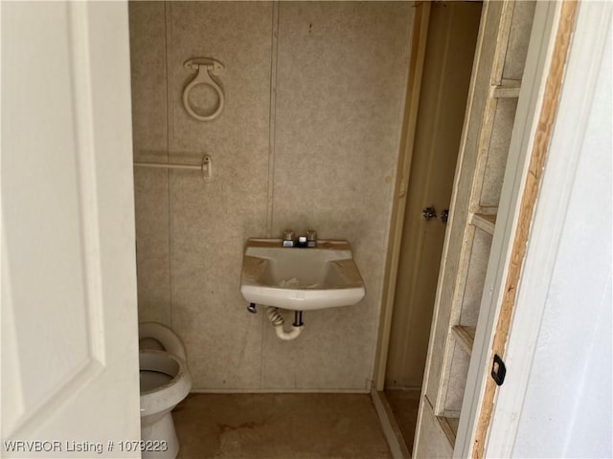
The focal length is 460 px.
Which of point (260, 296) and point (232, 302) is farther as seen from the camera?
point (232, 302)

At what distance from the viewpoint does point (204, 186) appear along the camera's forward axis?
7.08ft

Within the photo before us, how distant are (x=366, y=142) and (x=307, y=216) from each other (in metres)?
0.45

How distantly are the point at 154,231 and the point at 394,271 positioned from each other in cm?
118

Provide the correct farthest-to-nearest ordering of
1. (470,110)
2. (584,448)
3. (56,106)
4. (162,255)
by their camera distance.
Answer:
(162,255) → (470,110) → (584,448) → (56,106)

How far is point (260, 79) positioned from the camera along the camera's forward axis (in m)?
2.06

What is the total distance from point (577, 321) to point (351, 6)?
5.44 ft

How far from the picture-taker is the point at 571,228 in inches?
31.4

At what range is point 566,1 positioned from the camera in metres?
0.75

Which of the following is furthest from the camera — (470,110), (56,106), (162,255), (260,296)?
(162,255)

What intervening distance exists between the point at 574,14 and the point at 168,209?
181cm

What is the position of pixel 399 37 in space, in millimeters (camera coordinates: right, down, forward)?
(418, -859, 2068)

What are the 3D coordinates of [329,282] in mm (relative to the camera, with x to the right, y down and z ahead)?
(102, 240, 2090)

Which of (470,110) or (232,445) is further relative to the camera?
(232,445)

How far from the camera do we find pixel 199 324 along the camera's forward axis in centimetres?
236

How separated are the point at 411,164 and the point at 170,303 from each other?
1360mm

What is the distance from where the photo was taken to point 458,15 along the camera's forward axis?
1.86m

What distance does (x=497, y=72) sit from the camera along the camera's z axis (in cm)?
105

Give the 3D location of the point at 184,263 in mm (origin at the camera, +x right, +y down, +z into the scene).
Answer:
(-595, 166, 2254)

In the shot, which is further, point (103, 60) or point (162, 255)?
point (162, 255)

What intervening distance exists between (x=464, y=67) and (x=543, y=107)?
1223mm

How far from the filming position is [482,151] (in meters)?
1.10

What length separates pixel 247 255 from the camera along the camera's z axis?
2.13 m
